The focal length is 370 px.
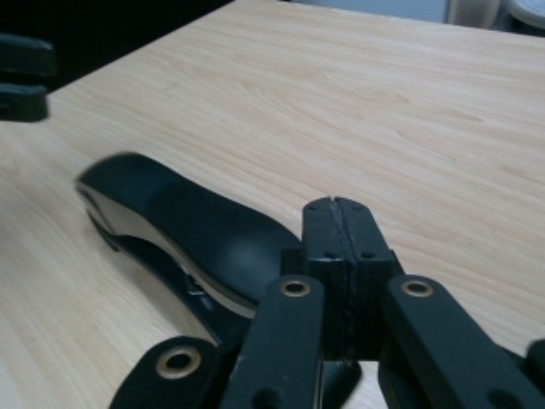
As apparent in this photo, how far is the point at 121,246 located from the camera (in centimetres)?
25.9

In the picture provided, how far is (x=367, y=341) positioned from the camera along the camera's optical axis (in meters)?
0.073

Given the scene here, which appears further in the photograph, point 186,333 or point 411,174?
point 411,174

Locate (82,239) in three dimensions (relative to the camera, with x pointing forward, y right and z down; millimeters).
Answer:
(301, -148, 27)

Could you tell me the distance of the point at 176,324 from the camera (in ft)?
0.761

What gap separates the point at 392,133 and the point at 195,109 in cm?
21.4

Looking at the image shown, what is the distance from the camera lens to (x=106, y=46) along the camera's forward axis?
62.3cm

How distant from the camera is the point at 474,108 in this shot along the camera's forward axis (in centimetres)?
32.7

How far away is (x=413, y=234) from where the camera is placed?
244 mm

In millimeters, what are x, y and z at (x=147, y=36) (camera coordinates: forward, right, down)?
(658, -216, -292)

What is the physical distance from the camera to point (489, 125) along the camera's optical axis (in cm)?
30.6

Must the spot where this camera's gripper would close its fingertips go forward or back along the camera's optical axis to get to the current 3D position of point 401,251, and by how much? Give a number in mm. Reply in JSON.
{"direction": "forward", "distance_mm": 126}

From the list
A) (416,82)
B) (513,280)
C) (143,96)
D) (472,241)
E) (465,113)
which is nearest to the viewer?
(513,280)

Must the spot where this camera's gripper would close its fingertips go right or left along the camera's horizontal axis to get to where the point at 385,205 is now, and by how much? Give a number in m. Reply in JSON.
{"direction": "right", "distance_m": 0.066}

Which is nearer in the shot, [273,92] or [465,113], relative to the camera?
[465,113]

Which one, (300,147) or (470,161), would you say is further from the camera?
(300,147)

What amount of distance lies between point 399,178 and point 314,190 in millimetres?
67

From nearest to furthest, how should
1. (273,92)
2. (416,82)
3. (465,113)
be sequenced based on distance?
(465,113)
(416,82)
(273,92)

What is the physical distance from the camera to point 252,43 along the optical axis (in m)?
0.509

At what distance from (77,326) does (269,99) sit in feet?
0.899

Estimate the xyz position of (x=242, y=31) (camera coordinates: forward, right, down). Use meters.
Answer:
(0.548, -0.043, -0.255)

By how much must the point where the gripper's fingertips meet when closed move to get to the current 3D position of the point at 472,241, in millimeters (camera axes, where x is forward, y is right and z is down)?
(120, 113, 15)

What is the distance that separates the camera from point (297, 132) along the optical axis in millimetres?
350

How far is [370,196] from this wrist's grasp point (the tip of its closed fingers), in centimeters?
17.4

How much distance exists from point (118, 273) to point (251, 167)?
13.3cm

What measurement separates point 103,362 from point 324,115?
0.894ft

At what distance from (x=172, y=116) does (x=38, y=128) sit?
0.537 feet
